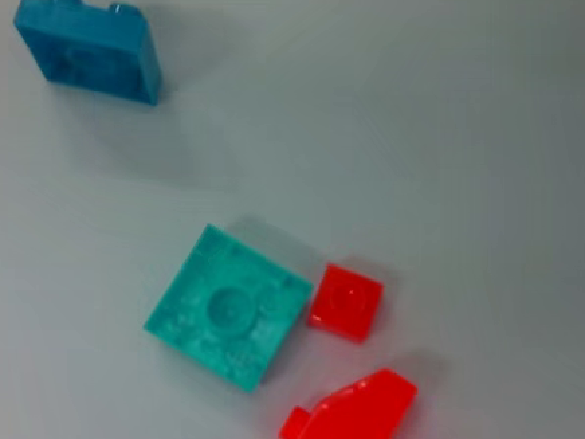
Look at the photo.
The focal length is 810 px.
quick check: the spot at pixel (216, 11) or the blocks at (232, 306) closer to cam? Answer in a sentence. The blocks at (232, 306) are closer to the camera.
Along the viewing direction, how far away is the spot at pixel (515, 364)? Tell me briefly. About 21 centimetres.
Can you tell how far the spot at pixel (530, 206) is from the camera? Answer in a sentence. I'd say 23 centimetres.
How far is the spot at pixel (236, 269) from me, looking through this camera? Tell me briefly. Somewhere near 21 centimetres.
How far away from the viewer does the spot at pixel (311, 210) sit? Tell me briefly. Somewhere near 22 centimetres.
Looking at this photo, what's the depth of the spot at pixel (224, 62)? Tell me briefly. 23 centimetres or so.
